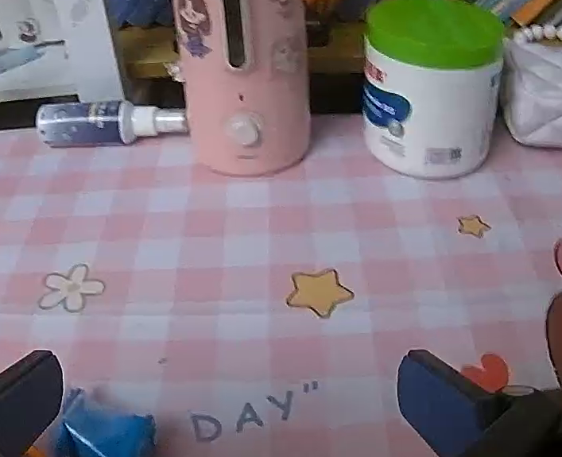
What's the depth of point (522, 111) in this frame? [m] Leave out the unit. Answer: 0.384
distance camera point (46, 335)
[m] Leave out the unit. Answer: 0.300
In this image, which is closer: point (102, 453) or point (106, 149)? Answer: point (102, 453)
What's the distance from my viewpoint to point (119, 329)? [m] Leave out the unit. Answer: 0.302
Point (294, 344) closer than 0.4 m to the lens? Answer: yep
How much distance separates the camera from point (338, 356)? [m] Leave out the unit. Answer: 0.286
